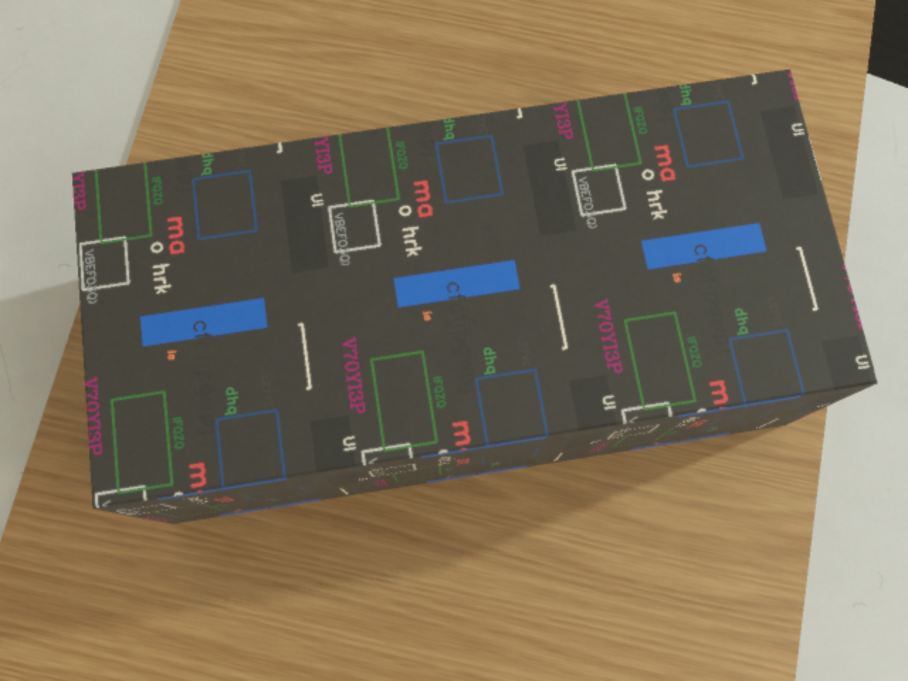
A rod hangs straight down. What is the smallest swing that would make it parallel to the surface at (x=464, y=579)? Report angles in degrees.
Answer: 90 deg
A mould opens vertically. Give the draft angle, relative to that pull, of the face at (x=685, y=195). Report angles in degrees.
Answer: 90 deg
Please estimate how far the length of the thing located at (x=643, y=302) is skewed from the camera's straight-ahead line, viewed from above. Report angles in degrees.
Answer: 80 deg
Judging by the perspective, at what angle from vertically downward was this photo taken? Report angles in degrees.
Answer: 14 deg
